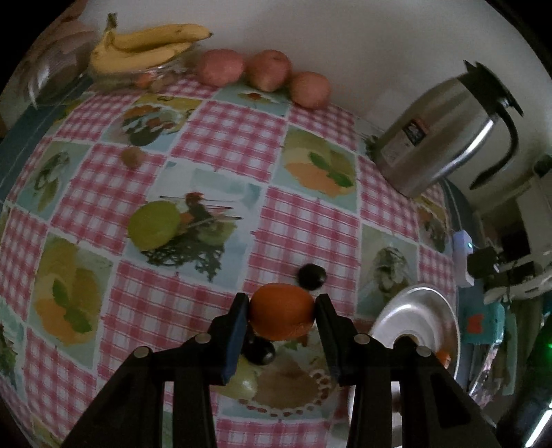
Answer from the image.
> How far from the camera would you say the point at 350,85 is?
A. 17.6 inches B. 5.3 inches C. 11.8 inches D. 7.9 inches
C
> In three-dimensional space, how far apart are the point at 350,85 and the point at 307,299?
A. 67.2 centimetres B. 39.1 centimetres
B
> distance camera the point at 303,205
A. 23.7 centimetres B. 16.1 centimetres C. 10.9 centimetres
A
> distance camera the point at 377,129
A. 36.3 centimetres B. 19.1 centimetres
A
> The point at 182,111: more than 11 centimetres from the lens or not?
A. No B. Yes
B
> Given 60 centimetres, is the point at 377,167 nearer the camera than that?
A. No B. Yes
B
